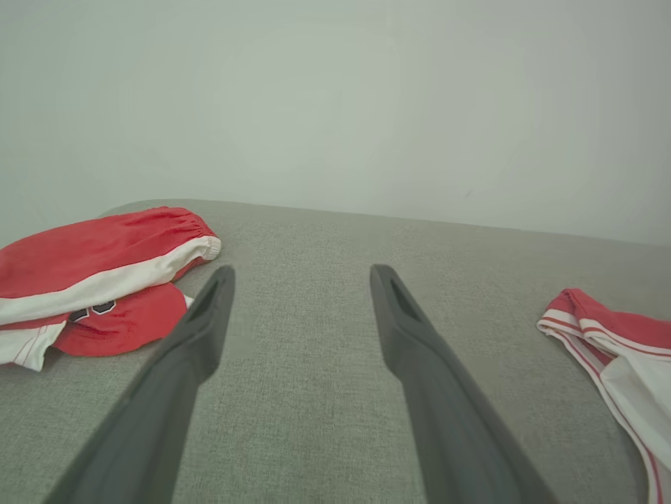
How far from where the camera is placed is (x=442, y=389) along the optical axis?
2.79 inches

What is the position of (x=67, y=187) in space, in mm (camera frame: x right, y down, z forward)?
(-533, -131, 614)

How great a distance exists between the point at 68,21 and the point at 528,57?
739 mm

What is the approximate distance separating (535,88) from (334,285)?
0.52m

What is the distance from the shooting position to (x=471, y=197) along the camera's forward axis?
0.66 metres

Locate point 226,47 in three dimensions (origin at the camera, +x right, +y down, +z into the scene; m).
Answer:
(-0.174, -0.329, 0.533)

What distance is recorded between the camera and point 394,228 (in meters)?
0.44

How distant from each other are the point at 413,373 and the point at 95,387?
21.7cm

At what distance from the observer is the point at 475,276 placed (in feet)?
1.16

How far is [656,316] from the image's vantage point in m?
0.33

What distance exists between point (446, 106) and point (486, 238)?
263mm

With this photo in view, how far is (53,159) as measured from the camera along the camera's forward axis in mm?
590

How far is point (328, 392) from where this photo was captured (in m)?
0.22

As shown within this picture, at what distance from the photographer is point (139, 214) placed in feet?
1.09

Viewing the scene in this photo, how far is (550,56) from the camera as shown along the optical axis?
1.850 feet

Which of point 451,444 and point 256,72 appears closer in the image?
point 451,444

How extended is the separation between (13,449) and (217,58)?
1.872 feet

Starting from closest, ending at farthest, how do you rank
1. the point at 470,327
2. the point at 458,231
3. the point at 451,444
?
the point at 451,444 < the point at 470,327 < the point at 458,231

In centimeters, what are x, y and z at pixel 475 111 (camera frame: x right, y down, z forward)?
(23.1, -23.3, 59.5)

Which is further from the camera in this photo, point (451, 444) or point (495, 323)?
point (495, 323)

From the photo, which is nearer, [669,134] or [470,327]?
[470,327]

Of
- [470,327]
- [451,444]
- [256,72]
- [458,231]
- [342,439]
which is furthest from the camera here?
[256,72]

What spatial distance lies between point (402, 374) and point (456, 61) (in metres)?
0.60
